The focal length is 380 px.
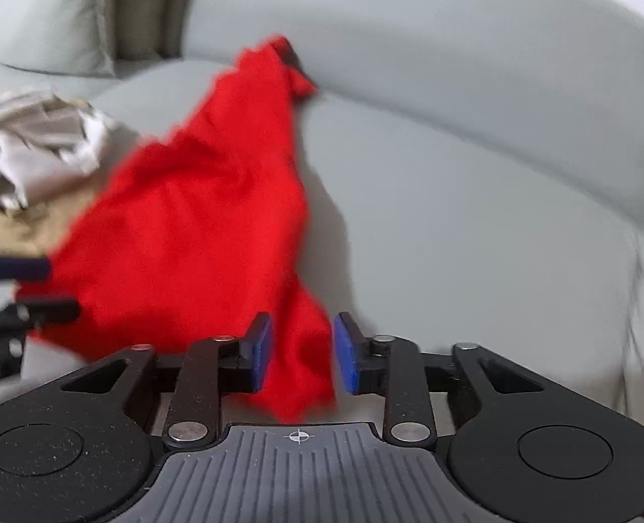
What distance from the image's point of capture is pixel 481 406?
6.6cm

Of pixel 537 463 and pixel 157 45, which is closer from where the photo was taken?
pixel 537 463

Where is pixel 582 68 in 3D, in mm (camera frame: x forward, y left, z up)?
(321, -316, 225)

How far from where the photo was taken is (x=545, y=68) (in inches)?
13.66

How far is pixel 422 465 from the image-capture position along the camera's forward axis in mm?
52

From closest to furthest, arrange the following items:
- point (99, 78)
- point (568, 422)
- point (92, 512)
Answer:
point (92, 512) → point (568, 422) → point (99, 78)

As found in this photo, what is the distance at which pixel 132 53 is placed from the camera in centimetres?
59.5

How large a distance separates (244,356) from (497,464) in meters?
0.069

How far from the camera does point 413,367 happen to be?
3.35 inches

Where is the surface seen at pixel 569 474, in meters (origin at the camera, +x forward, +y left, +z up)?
(0.045, -0.043, -0.036)

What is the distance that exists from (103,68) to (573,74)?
76.9 centimetres

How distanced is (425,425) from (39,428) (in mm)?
72

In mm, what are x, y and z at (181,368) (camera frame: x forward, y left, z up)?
(80, 32, -25)

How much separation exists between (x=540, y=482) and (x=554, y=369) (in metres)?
0.276

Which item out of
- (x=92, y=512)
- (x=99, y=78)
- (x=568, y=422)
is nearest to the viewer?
(x=92, y=512)

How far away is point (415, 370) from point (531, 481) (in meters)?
0.041

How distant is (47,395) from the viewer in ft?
0.191

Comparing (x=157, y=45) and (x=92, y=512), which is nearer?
(x=92, y=512)

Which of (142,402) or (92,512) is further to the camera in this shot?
(142,402)

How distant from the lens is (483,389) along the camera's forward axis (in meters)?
0.072

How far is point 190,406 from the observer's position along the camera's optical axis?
0.066 metres

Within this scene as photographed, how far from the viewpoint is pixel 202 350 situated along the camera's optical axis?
8.9cm

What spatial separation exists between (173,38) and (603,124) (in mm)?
751
